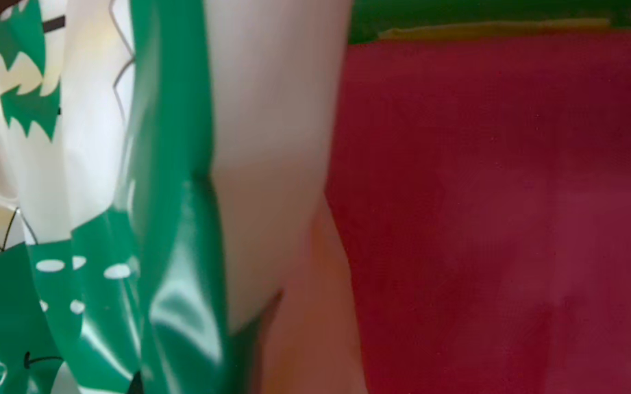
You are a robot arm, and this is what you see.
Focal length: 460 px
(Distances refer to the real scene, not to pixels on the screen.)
Input: I want to know how far the spot at x=564, y=247 is from the spot at x=229, y=331. A rough figure will do. Spell it out.
Output: Eighteen centimetres.
Input: Where along the depth axis is the spot at x=229, y=331, counting from the camera? A rough figure will do. Spell it out.
Output: Seven centimetres.
Input: Which is further off, the spot at x=22, y=16 or the spot at x=157, y=379?
Output: The spot at x=22, y=16.
Input: Can you see whether the spot at x=188, y=312 or the spot at x=566, y=321 is farther from the camera?
Output: The spot at x=566, y=321.
Input: The spot at x=564, y=247 is how far from the camera? A rough figure will do. Spell it out.
Output: Twenty-one centimetres.
Input: Tell me how far it is between the spot at x=22, y=16 and the spot at x=157, y=379. A rough figure will do. Spell it out.
Output: Ten centimetres.
Input: For this image, determine the depth of the spot at x=514, y=186. A rough figure will do. Spell it out.
Output: Twenty-two centimetres.
